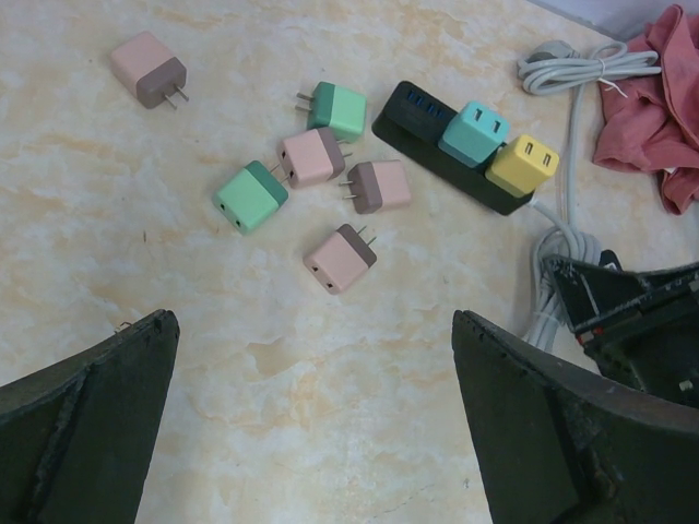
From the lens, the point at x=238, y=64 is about 41.2 centimetres away.
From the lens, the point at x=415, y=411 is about 40.4 centimetres away.
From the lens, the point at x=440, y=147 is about 41.7 centimetres away.
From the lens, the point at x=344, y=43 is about 46.1 centimetres away.
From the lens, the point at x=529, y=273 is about 48.3 centimetres away.
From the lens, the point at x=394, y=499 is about 38.1 centimetres away.
